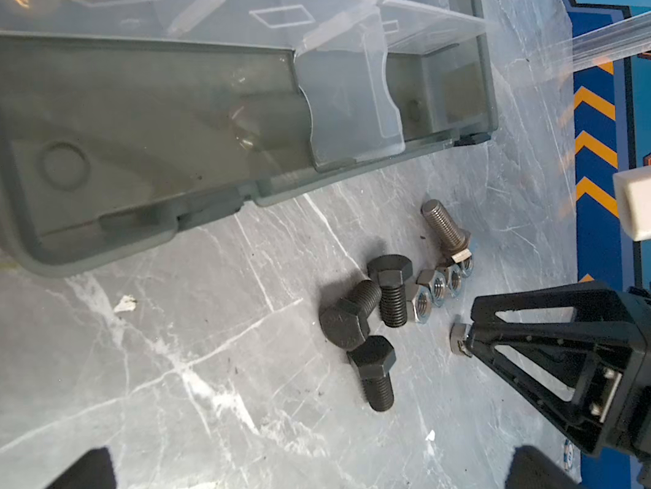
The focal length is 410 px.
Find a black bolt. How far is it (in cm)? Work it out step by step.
Position in the image: (391, 269)
Edges: (389, 254), (389, 327)
Apparent size = 327 − 254 = 73 px
Physical size ≈ 4.3 cm
Distance from the camera = focal length × physical size / apparent size = 410 × 4.3 / 73 = 24.2 cm
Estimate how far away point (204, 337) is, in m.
0.17
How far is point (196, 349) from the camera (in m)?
0.17
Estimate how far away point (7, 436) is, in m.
0.12
